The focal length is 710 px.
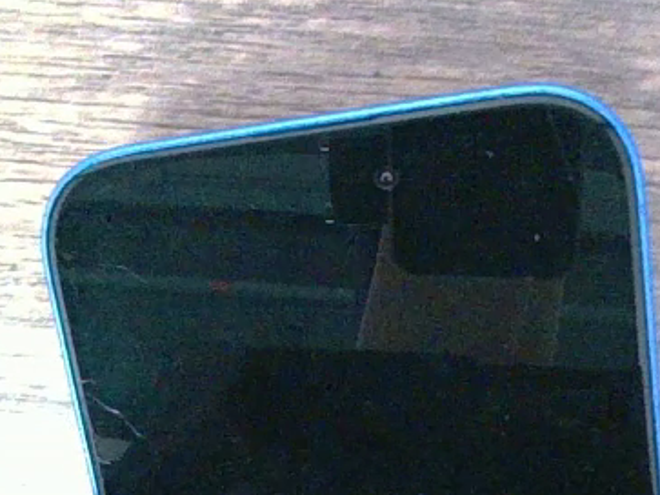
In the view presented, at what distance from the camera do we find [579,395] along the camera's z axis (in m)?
0.09

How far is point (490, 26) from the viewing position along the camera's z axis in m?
0.09

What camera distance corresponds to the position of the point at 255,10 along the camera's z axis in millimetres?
96

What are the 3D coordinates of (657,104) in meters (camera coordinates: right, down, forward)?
(0.041, -0.018, 0.088)

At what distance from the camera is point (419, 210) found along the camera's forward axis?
3.40 inches

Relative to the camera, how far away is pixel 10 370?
10.4 cm

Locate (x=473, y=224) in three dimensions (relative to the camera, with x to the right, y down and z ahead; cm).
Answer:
(1.7, -0.3, 8.6)

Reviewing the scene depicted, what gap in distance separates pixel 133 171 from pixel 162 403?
3.0 cm

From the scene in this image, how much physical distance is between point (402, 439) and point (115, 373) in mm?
38

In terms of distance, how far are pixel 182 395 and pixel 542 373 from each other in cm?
4.6

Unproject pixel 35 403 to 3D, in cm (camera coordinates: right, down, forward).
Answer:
(-4.2, 2.3, 10.3)

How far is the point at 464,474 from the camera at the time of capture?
0.288ft

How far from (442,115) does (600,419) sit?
0.138 ft

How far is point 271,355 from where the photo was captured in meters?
0.09

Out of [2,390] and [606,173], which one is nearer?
[606,173]

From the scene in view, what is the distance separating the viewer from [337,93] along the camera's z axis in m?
0.10

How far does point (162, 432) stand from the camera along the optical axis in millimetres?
93
